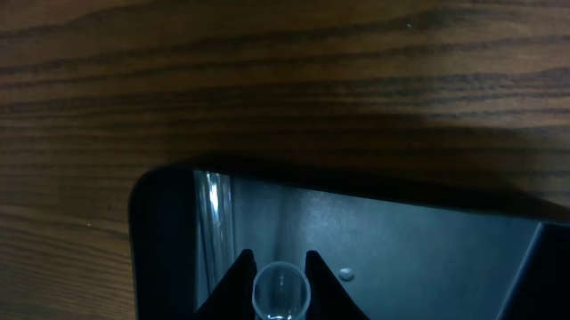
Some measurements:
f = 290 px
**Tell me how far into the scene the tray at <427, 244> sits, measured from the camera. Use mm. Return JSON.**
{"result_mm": 140}

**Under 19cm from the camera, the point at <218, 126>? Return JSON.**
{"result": true}

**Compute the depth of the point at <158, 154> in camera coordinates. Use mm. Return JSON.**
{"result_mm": 147}

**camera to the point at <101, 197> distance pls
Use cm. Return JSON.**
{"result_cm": 16.1}

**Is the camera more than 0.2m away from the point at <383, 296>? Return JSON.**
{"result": false}

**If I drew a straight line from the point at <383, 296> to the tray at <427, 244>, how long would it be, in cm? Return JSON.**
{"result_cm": 3.7}

